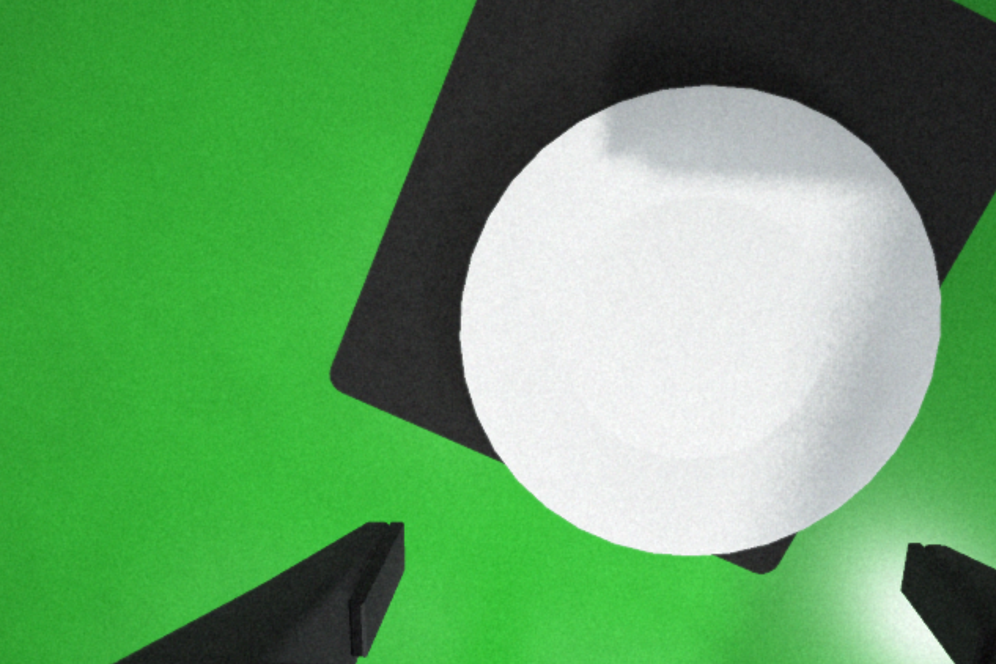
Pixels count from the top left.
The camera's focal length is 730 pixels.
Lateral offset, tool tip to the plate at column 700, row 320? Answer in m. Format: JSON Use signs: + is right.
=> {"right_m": 0.055}
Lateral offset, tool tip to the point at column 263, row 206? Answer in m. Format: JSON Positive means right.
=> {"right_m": -0.193}
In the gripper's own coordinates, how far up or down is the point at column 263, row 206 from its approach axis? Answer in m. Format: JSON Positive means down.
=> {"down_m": -0.042}
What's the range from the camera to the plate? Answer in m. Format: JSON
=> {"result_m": 0.412}
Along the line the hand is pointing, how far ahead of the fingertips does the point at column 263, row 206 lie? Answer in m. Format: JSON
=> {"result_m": 0.296}
